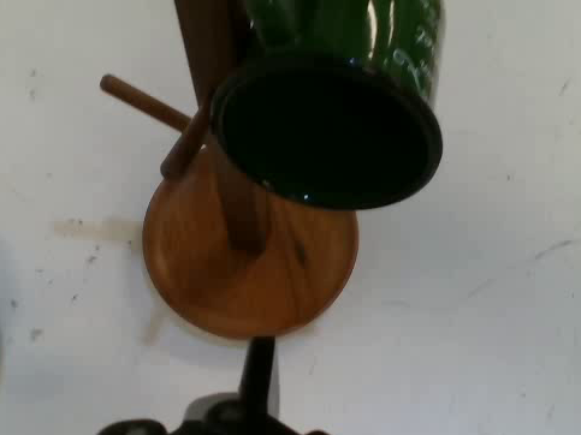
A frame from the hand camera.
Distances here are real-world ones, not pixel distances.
The direct distance between point x=116, y=316 and point x=131, y=273 works out to 1.3 inches.
The camera depth at point x=12, y=286 is 19.8 inches.
The estimated depth of point x=131, y=273 from the camera is 19.8 inches.
The distance separating point x=12, y=286 and point x=428, y=115 is roughly 13.8 inches.
Point x=22, y=112 appears at a camera distance of 22.1 inches.
In this photo, of point x=225, y=325 and point x=428, y=115, the more distant one is point x=225, y=325.
